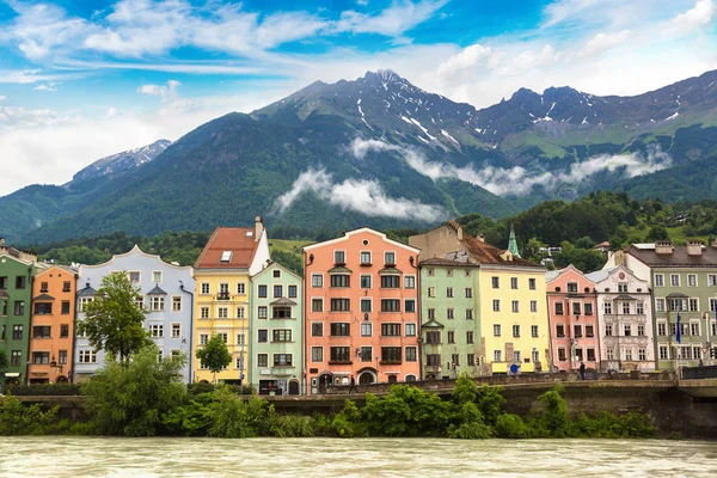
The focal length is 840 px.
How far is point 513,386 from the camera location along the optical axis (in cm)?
6088

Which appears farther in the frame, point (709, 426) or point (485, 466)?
point (709, 426)

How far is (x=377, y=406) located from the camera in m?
60.5

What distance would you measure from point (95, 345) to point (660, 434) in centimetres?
4848

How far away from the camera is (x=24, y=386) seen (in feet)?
212

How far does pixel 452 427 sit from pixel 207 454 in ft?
62.4

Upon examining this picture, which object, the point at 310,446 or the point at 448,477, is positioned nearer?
the point at 448,477

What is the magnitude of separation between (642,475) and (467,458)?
979 centimetres

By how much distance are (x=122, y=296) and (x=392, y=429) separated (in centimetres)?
2599

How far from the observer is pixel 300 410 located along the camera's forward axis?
6247 centimetres

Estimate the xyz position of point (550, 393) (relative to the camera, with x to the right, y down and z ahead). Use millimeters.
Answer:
(13394, 10807, 58594)

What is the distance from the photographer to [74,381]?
79562mm

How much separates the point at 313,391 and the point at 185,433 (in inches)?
829

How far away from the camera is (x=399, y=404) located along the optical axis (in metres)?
59.9

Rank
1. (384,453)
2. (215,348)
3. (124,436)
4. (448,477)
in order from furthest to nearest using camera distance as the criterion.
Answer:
(215,348) > (124,436) > (384,453) > (448,477)

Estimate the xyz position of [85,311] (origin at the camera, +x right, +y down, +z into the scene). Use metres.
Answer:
(-23.92, 6.33, 73.50)

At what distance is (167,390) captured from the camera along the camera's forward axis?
196ft

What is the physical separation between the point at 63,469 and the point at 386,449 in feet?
62.4

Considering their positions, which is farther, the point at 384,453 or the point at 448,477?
the point at 384,453

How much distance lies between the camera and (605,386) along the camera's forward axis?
198ft

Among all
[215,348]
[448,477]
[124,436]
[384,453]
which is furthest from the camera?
[215,348]

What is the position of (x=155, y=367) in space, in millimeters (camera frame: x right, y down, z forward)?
(-14575, 9243, 60375)

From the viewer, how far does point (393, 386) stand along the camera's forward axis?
6169cm
